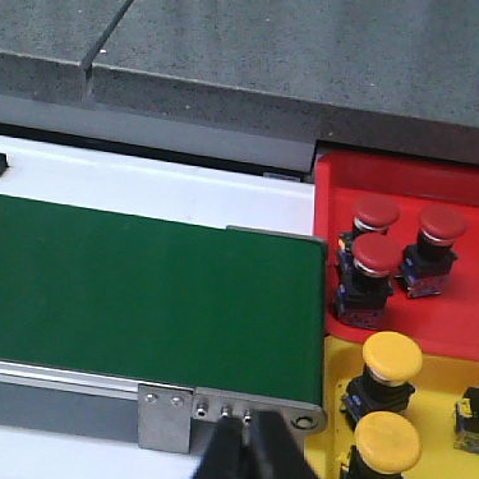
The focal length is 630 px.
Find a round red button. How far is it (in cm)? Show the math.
Pixel: (378, 252)
Edges: (354, 241), (399, 264)
Apparent size = √((399 − 354)² + (264 − 241)²) = 51 px
Actual size ≈ 3.7 cm
Depth = focal length × actual size ÷ apparent size = 630 × 3.7 ÷ 51 = 45.7 cm
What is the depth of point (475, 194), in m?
0.63
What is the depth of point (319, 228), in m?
0.55
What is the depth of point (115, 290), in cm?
41.9
